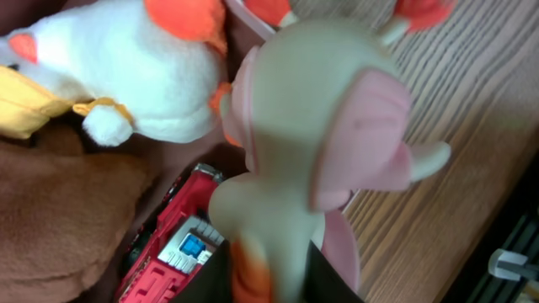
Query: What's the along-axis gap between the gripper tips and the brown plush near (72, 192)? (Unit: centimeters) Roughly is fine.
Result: 4
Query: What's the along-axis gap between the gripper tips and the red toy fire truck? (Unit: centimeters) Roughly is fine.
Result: 5
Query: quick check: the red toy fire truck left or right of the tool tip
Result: left
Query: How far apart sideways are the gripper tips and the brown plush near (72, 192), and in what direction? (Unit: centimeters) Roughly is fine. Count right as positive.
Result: -9
